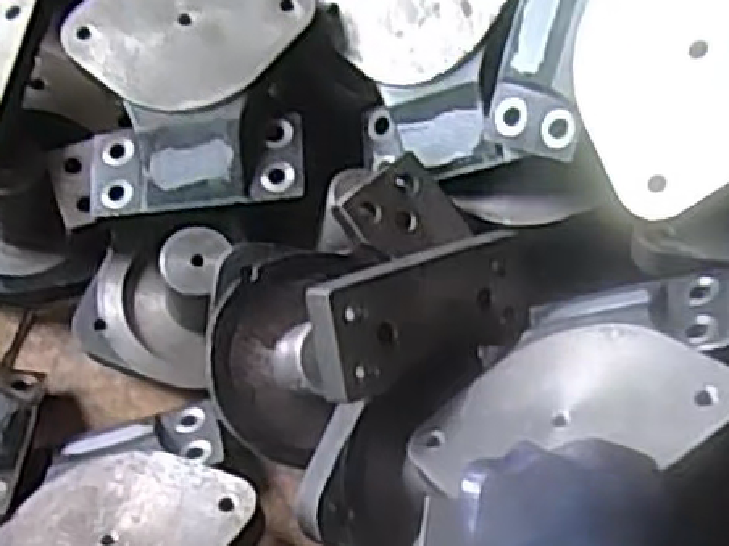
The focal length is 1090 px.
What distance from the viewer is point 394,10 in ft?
2.326

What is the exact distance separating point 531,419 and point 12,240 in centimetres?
40.0

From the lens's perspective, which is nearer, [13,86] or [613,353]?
[613,353]

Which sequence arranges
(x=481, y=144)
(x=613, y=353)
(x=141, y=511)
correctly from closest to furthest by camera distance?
(x=613, y=353)
(x=141, y=511)
(x=481, y=144)

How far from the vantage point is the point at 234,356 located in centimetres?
67.0

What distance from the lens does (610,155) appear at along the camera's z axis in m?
0.592

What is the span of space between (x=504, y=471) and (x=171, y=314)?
357 millimetres

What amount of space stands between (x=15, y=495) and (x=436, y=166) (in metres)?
0.328

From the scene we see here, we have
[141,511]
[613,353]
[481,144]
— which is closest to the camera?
[613,353]

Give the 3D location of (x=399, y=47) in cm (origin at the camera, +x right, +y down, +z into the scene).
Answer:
(2.2, -14.3, 70.4)

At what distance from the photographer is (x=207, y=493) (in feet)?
2.031

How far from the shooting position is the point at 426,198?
0.690 meters

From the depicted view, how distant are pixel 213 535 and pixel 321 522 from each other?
0.203ft

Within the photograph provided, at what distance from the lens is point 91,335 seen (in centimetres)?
73.1

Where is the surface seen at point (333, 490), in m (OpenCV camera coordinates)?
(-0.017, 0.119, 0.591)

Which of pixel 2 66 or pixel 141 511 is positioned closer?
pixel 141 511

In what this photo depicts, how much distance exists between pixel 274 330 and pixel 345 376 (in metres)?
0.124

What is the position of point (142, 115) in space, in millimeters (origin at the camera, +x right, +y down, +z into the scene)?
(-142, -101, 699)

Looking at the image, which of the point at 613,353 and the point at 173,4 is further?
the point at 173,4

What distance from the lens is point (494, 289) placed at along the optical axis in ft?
2.052

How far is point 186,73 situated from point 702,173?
32.8 centimetres

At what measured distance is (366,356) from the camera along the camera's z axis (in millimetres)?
574

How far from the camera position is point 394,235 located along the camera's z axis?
677mm
